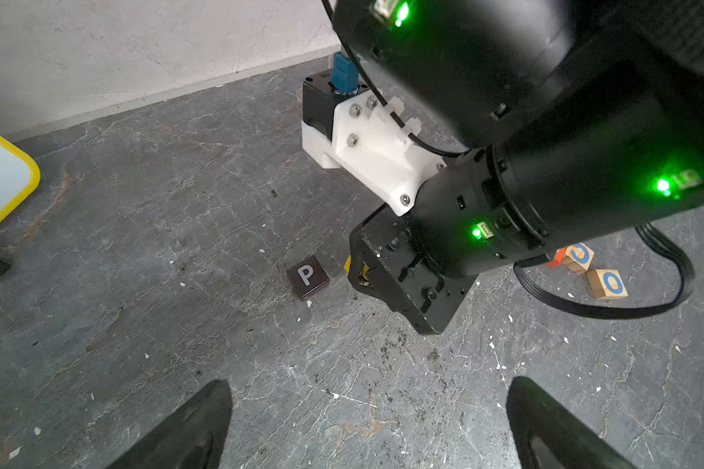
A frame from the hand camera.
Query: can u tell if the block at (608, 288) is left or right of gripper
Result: right
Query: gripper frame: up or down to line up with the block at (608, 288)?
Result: Move the gripper down.
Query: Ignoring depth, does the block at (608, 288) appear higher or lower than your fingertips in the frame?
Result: In the frame, the block at (608, 288) appears higher than the fingertips.
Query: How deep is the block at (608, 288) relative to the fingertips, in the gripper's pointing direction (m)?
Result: That'd be 0.198 m.
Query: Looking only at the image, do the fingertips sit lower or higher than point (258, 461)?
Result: In the image, the fingertips appear higher than point (258, 461).
